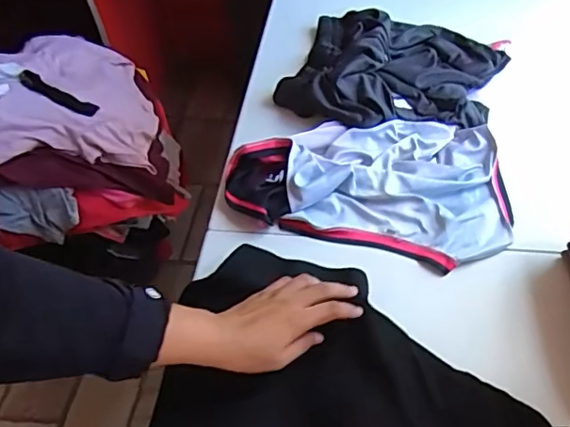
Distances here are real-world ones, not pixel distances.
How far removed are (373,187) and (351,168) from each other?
39 millimetres

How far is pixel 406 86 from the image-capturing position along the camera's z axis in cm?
82.0

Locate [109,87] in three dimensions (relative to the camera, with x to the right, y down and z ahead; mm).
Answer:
(-360, -267, 1237)

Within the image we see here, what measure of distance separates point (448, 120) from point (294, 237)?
0.307 meters

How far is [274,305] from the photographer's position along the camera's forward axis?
21.15 inches

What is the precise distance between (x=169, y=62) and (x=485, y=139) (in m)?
1.435

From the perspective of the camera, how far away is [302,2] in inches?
54.21

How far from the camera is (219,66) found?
1.972 metres

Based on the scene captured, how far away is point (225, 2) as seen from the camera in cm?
166.7

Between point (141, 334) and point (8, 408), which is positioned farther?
point (8, 408)

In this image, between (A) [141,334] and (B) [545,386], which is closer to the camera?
(A) [141,334]

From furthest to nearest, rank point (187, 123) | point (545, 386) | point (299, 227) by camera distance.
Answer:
point (187, 123)
point (299, 227)
point (545, 386)

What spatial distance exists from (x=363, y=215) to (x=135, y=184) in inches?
23.41

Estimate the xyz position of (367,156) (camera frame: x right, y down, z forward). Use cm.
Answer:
(12.2, -8.2, 76.2)

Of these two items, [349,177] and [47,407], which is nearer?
[349,177]

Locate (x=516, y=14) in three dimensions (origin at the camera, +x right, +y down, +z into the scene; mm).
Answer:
(609, -525, 1329)

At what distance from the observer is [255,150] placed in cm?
75.2

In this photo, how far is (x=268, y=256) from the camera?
665 mm

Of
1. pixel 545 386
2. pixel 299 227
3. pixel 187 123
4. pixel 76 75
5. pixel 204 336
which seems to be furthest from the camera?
pixel 187 123

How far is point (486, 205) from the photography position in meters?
0.691

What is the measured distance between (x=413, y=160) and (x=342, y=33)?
1.034ft

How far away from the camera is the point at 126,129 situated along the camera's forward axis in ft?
3.763

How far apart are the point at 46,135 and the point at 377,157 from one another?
2.153ft
